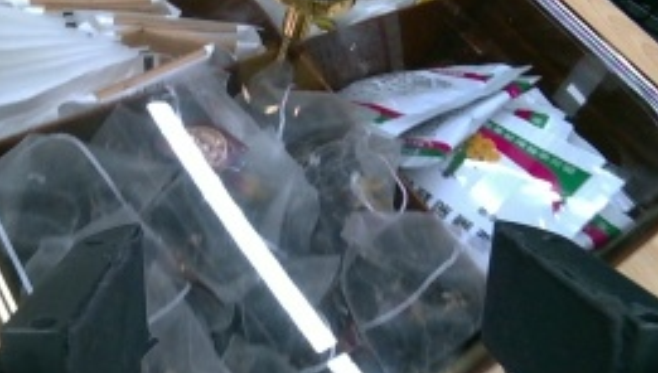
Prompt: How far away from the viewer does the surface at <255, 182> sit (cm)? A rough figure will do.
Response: about 16 cm

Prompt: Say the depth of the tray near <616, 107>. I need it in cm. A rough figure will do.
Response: about 25 cm

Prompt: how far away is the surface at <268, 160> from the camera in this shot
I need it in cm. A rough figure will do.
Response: about 17 cm

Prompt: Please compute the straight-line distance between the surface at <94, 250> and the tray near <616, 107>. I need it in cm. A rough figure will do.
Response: about 24 cm

